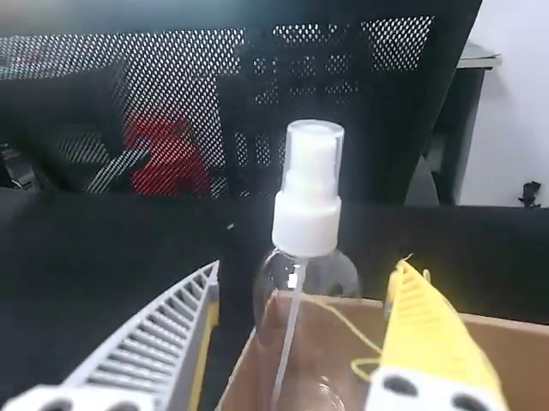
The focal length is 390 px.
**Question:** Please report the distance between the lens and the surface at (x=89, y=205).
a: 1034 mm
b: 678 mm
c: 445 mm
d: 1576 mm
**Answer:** c

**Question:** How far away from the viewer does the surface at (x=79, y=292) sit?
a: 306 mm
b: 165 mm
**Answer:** a

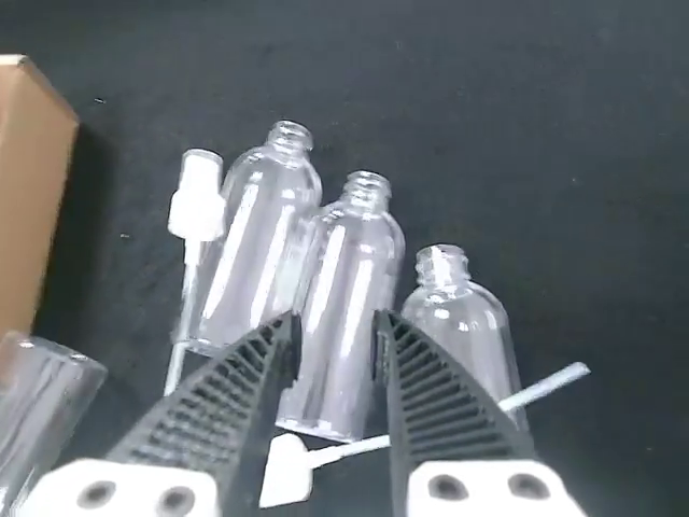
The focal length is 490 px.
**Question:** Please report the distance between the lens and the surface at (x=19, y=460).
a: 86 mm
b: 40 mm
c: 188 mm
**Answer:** c

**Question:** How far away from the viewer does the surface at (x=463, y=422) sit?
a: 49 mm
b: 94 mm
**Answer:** b

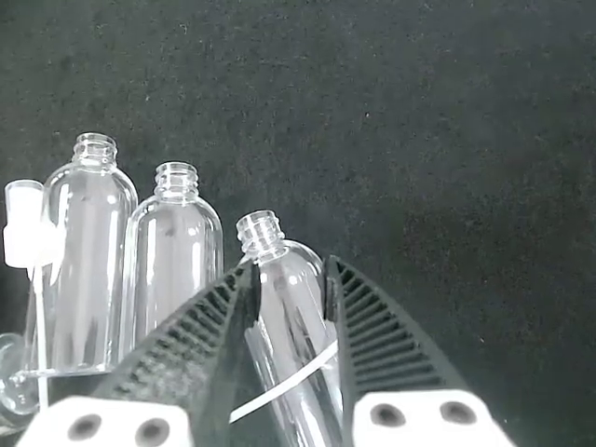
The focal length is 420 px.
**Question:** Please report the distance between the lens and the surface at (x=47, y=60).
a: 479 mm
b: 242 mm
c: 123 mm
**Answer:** b

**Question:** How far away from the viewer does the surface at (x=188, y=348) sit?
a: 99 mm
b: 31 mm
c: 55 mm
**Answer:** a

